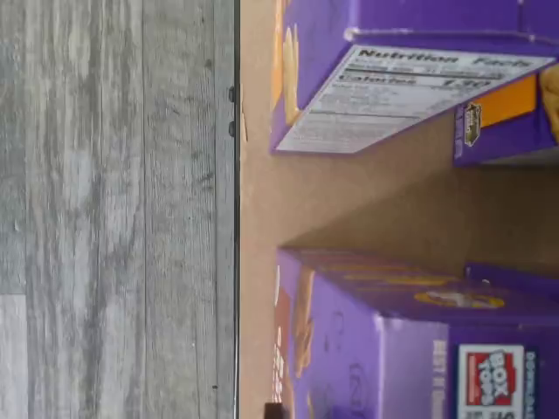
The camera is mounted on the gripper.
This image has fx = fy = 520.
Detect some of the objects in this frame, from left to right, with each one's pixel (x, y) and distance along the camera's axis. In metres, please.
1. purple snack box: [349, 76]; 0.122 m
2. purple snack box: [357, 335]; 0.111 m

